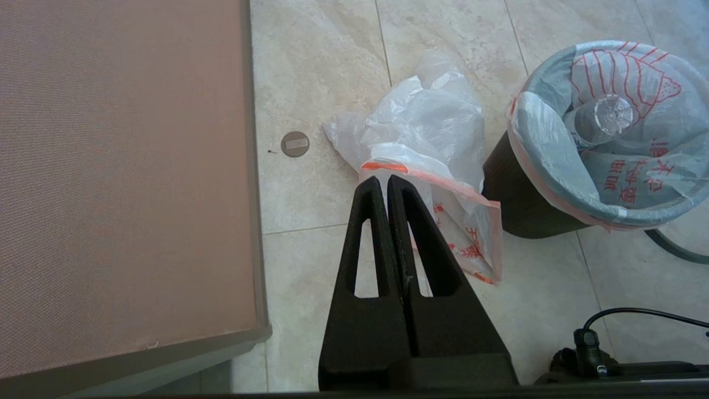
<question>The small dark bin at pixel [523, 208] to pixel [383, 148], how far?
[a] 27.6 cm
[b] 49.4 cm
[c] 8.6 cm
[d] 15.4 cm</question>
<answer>a</answer>
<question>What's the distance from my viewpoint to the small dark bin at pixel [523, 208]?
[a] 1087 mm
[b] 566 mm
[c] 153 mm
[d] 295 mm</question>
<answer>b</answer>
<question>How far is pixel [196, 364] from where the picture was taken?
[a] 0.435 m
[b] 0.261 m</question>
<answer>a</answer>
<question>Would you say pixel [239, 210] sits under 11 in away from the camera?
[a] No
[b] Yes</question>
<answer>a</answer>
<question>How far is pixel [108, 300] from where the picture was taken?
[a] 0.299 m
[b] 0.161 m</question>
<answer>a</answer>
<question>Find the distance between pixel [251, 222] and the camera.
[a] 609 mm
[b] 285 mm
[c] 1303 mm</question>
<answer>a</answer>
